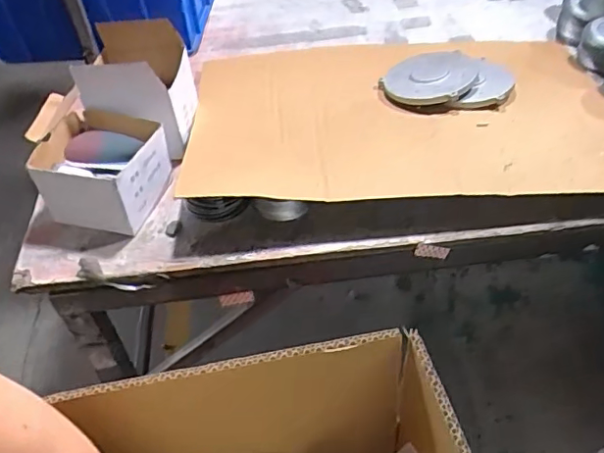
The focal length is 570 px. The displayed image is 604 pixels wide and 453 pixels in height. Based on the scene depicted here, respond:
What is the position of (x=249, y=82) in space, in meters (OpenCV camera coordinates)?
(-0.112, -0.306, 1.205)

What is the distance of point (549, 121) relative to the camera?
915 mm

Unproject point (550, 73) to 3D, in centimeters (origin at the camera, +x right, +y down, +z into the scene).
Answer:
(45.6, -28.1, 103.8)

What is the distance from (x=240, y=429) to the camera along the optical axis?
471 millimetres

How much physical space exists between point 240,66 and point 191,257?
0.56m

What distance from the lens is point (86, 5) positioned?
1108mm

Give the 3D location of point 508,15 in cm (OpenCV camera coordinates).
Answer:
(48.5, -49.7, 133.1)

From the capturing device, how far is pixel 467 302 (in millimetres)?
1606

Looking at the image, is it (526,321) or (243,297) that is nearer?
(243,297)

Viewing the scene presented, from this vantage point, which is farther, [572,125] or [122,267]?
[572,125]

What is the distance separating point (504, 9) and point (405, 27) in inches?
11.30

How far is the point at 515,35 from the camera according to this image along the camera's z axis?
1267 mm

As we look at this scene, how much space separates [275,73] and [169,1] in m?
0.26

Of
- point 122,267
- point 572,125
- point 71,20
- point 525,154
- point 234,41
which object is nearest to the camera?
point 122,267

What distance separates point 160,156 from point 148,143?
0.03m

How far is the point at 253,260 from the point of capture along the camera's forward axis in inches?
29.53

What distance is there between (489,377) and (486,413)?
3.55 inches

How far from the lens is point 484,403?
143.9 centimetres

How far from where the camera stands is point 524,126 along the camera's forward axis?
0.88 metres

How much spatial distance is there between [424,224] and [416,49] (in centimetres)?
49.2

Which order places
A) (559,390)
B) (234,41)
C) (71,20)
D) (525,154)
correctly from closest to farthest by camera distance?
(525,154), (71,20), (234,41), (559,390)

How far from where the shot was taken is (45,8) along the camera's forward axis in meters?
1.08

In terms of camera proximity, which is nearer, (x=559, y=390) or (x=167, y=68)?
(x=167, y=68)
